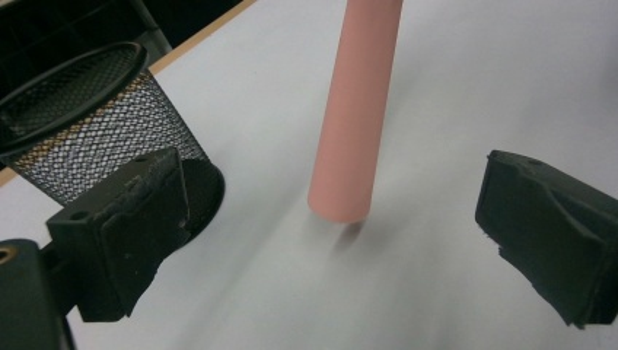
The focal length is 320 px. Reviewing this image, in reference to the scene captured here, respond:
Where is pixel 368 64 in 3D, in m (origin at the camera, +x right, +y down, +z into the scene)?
(0.023, -0.042, 0.121)

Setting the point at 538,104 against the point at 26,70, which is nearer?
the point at 538,104

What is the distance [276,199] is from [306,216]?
27mm

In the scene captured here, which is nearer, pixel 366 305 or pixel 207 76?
pixel 366 305

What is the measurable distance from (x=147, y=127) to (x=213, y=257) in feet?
0.265

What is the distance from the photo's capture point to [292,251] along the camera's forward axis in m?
0.173

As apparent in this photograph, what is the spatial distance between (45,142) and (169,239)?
0.099 meters

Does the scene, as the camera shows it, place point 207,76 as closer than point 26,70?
Yes

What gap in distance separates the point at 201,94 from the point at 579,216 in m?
0.332

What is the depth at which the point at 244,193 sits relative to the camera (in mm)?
214

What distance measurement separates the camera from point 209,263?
18.3 cm

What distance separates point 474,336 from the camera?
124 mm

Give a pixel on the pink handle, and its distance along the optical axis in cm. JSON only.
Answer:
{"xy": [357, 110], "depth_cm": 12.6}

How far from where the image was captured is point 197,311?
0.537 ft

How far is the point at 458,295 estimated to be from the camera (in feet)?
0.444

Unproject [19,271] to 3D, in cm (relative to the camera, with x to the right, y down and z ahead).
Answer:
(-4.9, 1.6, 5.3)

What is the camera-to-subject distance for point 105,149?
0.146 meters

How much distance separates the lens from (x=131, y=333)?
165mm
